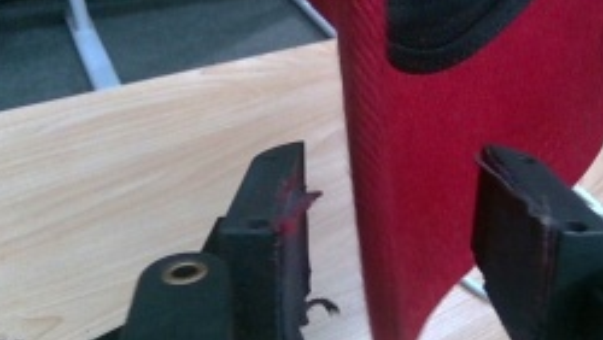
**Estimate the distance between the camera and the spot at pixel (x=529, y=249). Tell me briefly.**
It's 81 mm away.

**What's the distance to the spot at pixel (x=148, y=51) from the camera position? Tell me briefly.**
About 1589 mm from the camera.

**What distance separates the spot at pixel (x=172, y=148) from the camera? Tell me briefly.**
Looks like 384 mm.

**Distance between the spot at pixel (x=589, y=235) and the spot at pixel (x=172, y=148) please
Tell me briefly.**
Looks like 340 mm.

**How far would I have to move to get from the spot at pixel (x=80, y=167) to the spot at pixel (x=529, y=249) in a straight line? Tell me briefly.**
Somewhere around 338 mm.

